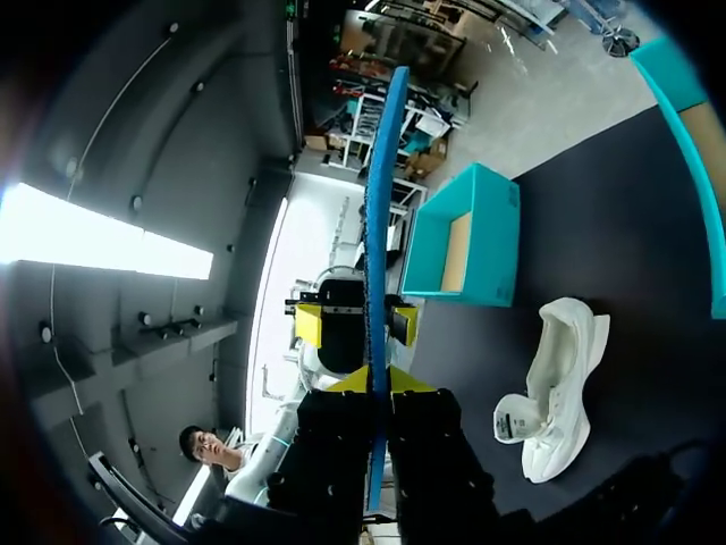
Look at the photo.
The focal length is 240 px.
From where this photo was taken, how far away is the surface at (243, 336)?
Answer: About 4.34 meters.
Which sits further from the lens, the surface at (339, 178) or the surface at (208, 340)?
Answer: The surface at (339, 178).
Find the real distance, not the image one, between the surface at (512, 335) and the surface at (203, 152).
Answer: About 3.79 meters.
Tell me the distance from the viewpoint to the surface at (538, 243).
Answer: About 0.41 meters.
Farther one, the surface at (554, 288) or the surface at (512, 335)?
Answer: The surface at (512, 335).
